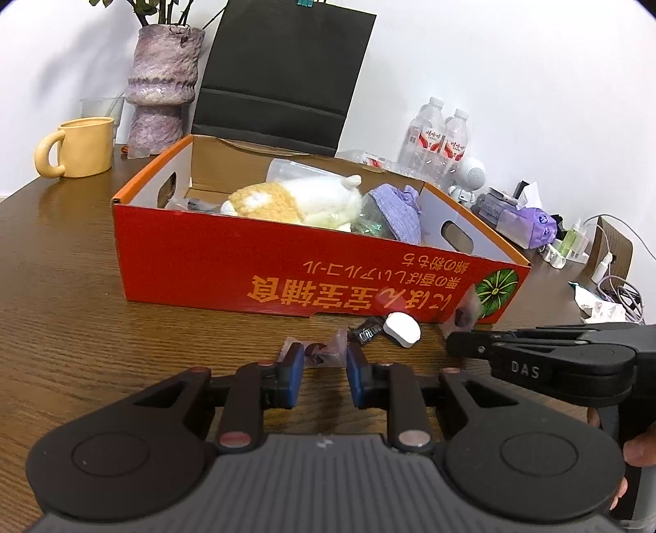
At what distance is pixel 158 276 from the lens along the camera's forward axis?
0.551ft

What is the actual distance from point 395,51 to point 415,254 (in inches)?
22.02

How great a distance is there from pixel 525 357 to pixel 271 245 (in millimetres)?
151

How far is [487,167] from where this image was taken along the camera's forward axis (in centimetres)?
68.9

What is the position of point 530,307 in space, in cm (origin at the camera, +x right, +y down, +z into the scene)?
(27.0, 4.3, 33.8)

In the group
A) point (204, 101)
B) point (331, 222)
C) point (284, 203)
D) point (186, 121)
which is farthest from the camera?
point (186, 121)

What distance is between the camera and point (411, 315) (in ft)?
0.763

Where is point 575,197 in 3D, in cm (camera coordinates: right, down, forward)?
(87.4, -27.2, 78.4)

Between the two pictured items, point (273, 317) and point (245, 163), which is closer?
point (273, 317)

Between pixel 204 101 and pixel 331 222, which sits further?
pixel 204 101

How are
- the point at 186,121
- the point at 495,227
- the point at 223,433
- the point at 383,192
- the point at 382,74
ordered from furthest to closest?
the point at 495,227 → the point at 382,74 → the point at 186,121 → the point at 383,192 → the point at 223,433

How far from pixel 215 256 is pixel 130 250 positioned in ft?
0.177

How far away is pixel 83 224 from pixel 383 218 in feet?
1.003

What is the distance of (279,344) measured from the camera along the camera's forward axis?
186 mm

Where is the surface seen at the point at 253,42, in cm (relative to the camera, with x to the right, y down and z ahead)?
(-11.8, -37.6, 37.9)

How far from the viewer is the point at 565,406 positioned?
0.191 metres

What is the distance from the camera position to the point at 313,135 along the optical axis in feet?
1.590

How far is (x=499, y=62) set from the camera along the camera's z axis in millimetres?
525

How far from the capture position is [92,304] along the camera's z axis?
0.532ft

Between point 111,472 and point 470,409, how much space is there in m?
0.084

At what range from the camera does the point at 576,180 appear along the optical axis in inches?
29.33

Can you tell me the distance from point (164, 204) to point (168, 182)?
0.072ft

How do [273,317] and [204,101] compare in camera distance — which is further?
[204,101]
